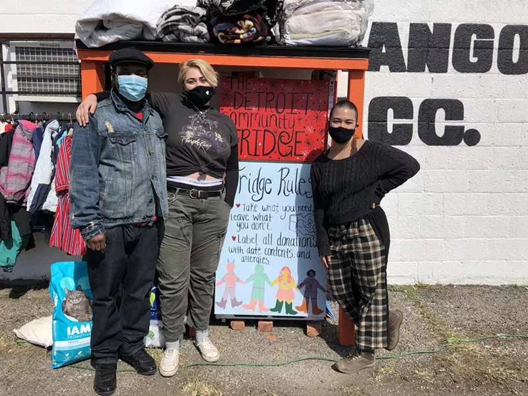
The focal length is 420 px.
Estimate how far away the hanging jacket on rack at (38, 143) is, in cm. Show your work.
Opposite edges: (41, 125), (35, 161)
Real size ~ 30.2 cm
Size in the image = sqrt((41 - 35)**2 + (161 - 125)**2) = 36 px
Depth = focal length * real size / size in the image = 420 * 30.2 / 36 = 352.3 cm
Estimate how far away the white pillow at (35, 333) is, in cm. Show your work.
Opposite edges: (13, 331), (52, 331)
Real size ~ 29.8 cm
Size in the image = 52 - 13 = 39 px
Depth = focal length * real size / size in the image = 420 * 29.8 / 39 = 320.9 cm
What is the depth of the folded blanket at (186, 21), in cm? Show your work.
Opposite edges: (156, 28), (207, 28)
Real size ~ 35.9 cm
Size in the image = 207 - 156 = 51 px
Depth = focal length * real size / size in the image = 420 * 35.9 / 51 = 295.6 cm
